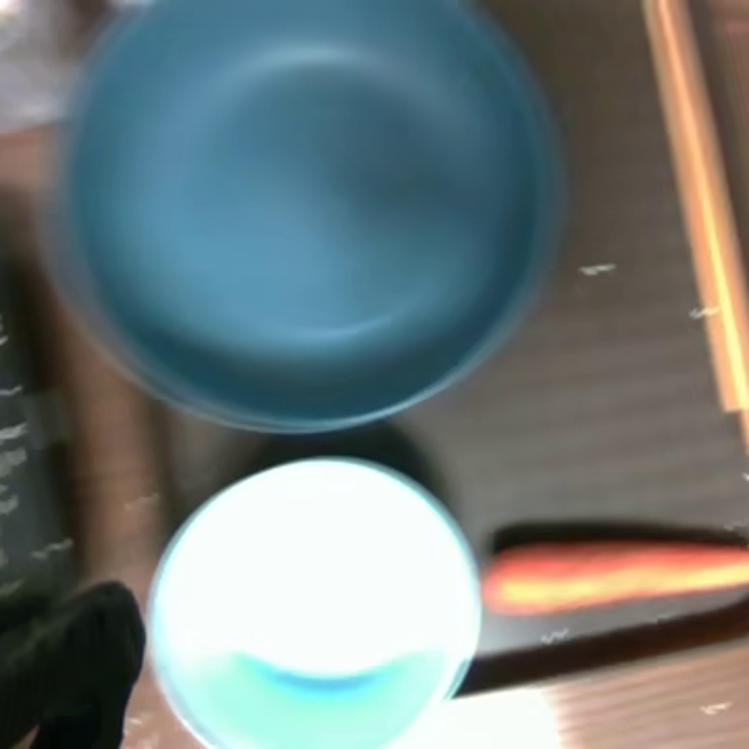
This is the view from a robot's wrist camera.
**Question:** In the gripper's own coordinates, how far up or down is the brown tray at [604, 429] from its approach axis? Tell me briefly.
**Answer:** It's 95mm down in the gripper's frame.

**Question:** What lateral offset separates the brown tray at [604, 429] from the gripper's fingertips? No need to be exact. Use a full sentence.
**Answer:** The lateral offset of the brown tray at [604, 429] from the gripper fingertips is 69mm right.

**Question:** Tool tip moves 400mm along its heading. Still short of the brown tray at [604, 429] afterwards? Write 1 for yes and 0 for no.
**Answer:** 0

